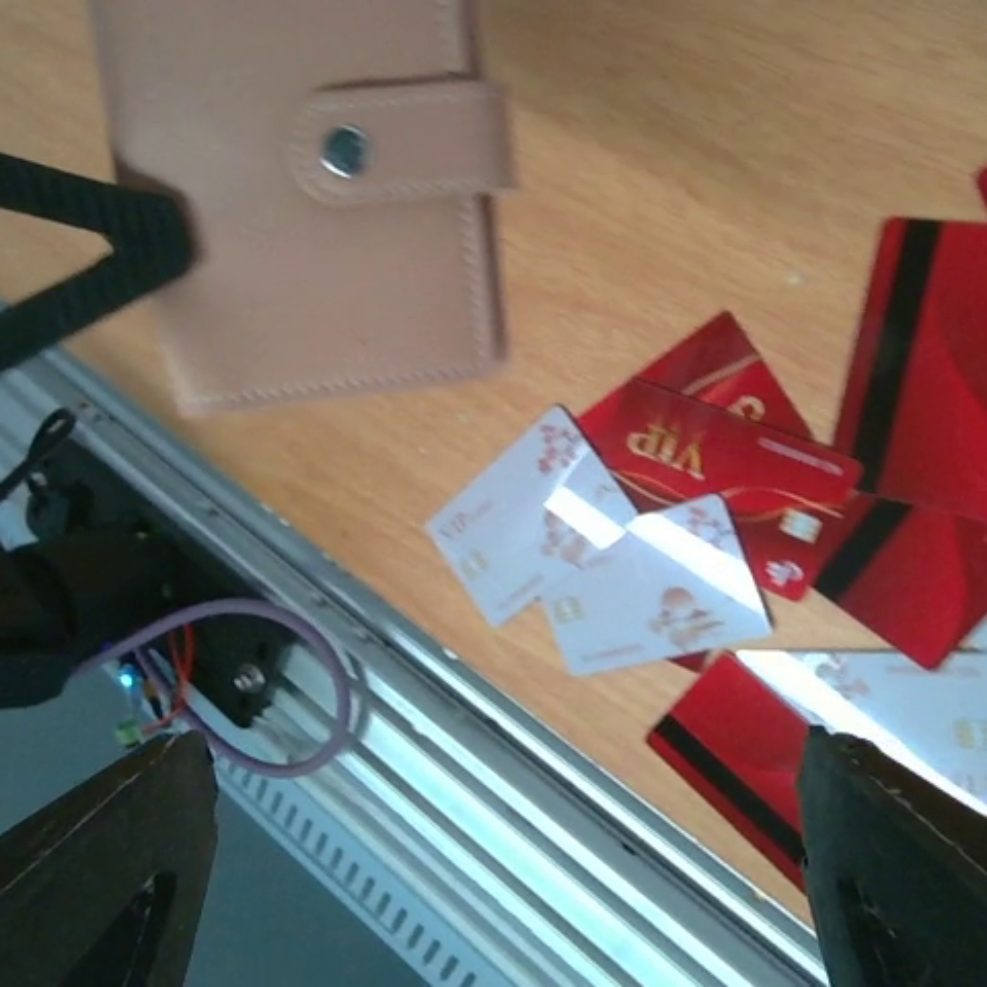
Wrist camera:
Operator: To bring the card holder seen at (330, 134) to the middle of the view, should the image content be dragged right or left?
Robot: right
Operator: Between the red VIP card seen at (969, 299) and the image centre, which has the larger pixel x-coordinate, the object or the centre?
Robot: the object
